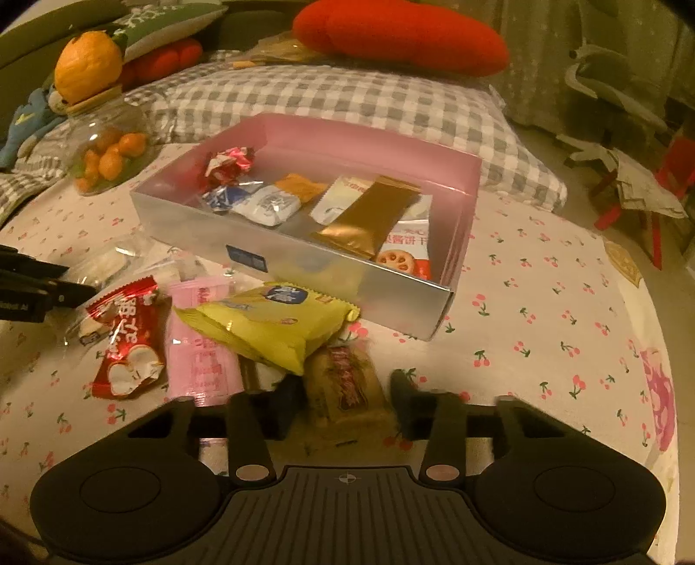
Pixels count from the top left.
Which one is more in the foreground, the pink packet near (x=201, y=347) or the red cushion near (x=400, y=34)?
pink packet
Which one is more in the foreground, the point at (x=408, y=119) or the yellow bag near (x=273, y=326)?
yellow bag near (x=273, y=326)
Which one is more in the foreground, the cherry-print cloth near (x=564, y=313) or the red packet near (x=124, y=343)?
red packet
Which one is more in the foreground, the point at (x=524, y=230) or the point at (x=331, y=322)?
point at (x=331, y=322)
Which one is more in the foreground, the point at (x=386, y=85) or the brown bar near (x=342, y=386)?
brown bar near (x=342, y=386)
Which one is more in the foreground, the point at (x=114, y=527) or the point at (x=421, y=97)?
point at (x=114, y=527)
